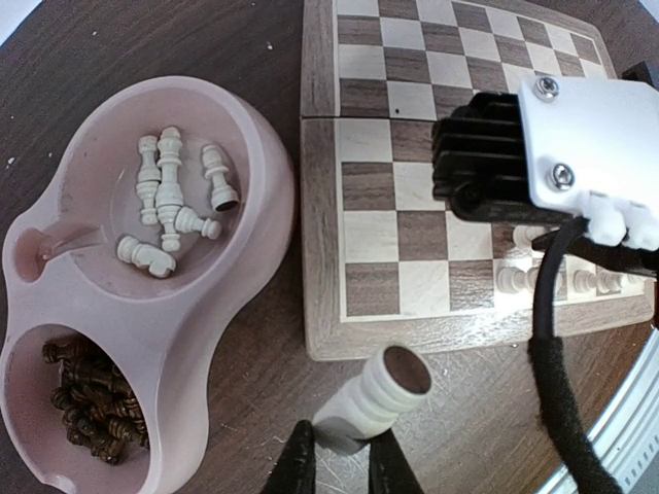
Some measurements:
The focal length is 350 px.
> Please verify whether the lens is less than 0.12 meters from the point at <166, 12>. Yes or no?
No
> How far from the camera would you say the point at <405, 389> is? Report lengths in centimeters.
7.0 centimeters
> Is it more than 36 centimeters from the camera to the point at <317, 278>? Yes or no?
No
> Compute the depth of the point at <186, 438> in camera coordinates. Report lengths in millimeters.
179 millimeters
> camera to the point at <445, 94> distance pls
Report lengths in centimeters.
20.7 centimeters
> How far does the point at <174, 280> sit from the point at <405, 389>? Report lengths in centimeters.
16.0 centimeters
